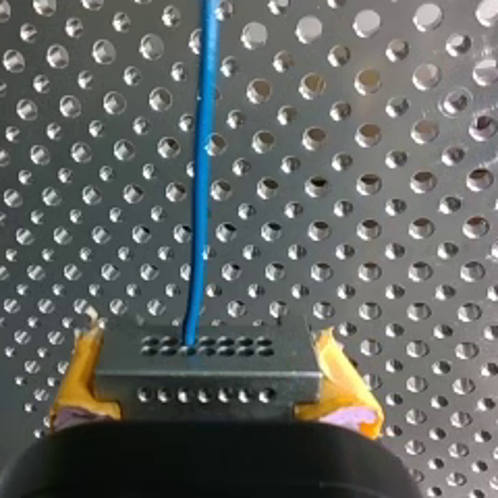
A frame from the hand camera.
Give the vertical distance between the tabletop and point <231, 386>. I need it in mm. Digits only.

156

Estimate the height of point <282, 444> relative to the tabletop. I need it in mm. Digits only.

180

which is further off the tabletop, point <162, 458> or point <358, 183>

point <162, 458>

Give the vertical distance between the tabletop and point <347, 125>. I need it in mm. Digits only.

0

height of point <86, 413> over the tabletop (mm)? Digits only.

164

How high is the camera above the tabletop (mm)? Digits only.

239

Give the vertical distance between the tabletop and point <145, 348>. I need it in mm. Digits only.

150

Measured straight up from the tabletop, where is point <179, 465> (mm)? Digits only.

187

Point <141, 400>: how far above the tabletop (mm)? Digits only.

160

